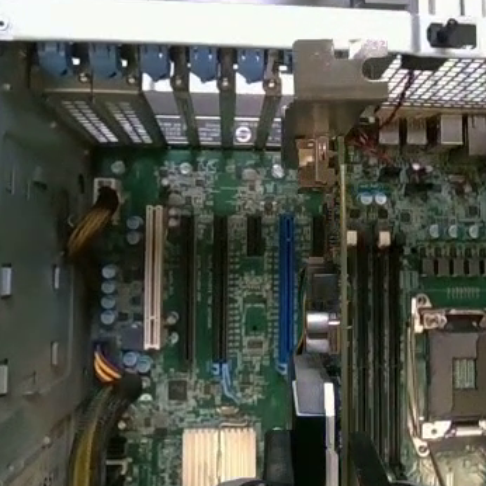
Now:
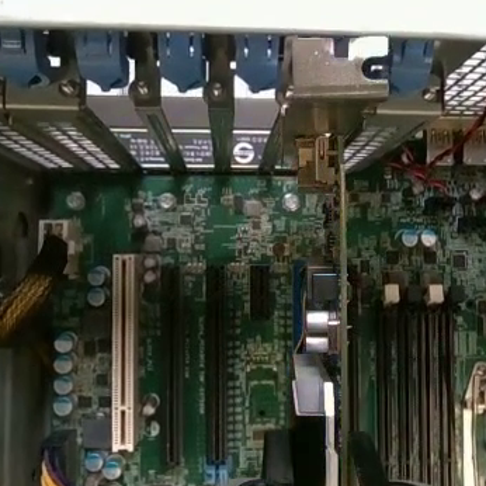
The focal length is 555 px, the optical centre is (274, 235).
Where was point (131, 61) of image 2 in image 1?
[172, 62]
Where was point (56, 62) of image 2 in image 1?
[125, 63]
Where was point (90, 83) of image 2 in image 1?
[146, 76]
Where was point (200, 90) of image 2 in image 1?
[214, 82]
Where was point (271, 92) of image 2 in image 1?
[259, 84]
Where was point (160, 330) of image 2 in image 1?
[179, 264]
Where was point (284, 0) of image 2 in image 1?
[264, 29]
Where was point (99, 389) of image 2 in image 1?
[133, 307]
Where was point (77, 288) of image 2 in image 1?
[118, 231]
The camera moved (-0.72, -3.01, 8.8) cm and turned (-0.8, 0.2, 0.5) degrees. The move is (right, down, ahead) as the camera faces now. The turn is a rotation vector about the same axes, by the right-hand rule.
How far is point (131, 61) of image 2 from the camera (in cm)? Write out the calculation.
Match in image 1: (172, 62)
Lens distortion: small
With the camera's turn undone = (172, 62) rotated by (0.8, -0.2, -0.5) degrees = (168, 54)
Parallax in x = 168 - 131 = 37 px
Pixels from centre = 168 - 274 = -106 px
Depth = (focal length × move right - pixels from centre × move ahead) / parallax = (555 × (-0.72) - (-106) × 8.8) / 37 = (-399.6 - (-932.8)) / 37 = 533.2 / 37 = 14.4 cm
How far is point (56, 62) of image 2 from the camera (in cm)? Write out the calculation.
Match in image 1: (125, 63)
Lens distortion: small
With the camera's turn undone = (125, 63) rotated by (0.8, -0.2, -0.5) degrees = (121, 56)
Parallax in x = 121 - 56 = 65 px
Pixels from centre = 121 - 274 = -153 px
Depth = (focal length × move right - pixels from centre × move ahead) / parallax = (555 × (-0.72) - (-153) × 8.8) / 65 = (-399.6 - (-1346.4)) / 65 = 946.8 / 65 = 14.6 cm
